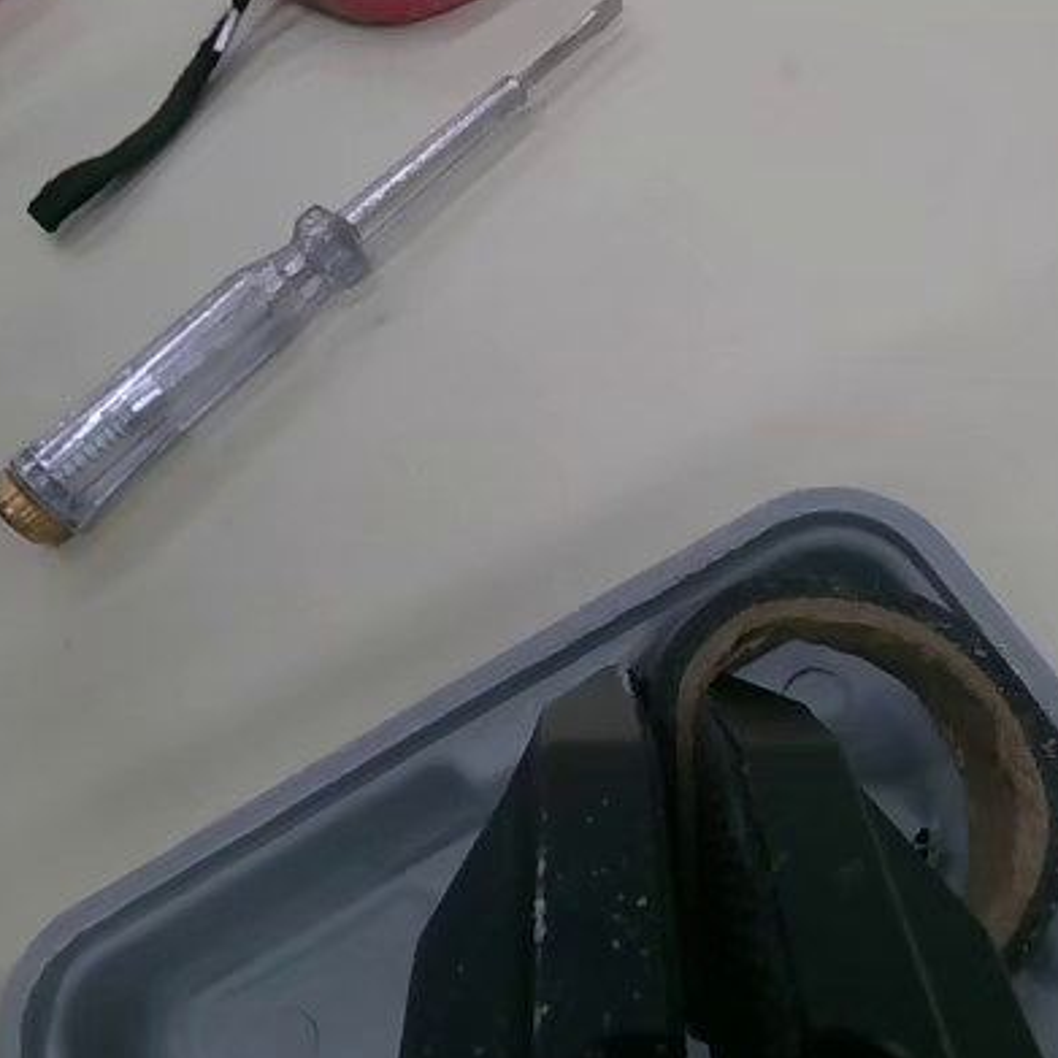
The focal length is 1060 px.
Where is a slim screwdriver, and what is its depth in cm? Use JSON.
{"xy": [71, 474], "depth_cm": 16.3}
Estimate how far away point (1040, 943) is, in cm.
10.2
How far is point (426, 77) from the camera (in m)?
0.19
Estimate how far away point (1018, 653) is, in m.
0.10
